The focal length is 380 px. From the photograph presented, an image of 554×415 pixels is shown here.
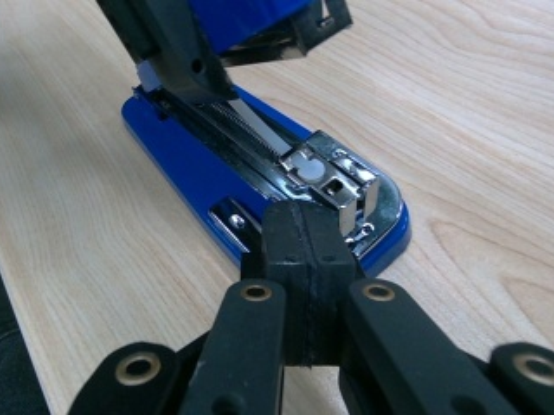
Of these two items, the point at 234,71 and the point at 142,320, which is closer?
the point at 142,320

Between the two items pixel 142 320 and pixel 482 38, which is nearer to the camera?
pixel 142 320

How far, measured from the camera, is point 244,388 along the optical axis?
0.138ft

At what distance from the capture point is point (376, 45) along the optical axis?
197mm

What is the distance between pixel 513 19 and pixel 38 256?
0.249 m

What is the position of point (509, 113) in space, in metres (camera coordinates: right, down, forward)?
(0.097, -0.039, 0.160)

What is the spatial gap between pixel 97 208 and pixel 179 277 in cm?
5.1

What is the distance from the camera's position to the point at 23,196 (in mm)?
160

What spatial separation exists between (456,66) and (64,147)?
191 mm

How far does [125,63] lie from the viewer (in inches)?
8.32

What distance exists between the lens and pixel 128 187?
6.18 inches

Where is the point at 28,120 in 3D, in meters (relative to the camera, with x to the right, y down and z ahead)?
(-0.131, -0.046, 0.191)

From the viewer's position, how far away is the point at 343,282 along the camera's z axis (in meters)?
0.063

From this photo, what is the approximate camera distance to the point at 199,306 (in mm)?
124

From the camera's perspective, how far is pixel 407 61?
0.187 meters

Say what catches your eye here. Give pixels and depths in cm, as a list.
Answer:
- metal staple channel (276, 146): 11.5 cm

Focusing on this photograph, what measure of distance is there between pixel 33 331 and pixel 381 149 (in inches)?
5.72
